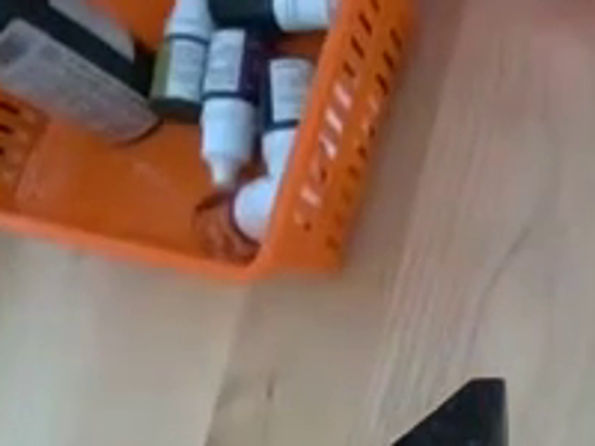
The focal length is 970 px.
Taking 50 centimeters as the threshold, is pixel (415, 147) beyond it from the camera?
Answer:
no
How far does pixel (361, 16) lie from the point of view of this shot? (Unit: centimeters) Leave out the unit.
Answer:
26
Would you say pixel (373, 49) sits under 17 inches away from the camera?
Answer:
yes
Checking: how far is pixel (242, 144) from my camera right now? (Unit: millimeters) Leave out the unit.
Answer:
299
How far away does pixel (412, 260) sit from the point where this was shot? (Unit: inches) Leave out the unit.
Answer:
11
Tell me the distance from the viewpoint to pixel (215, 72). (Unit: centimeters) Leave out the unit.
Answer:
30
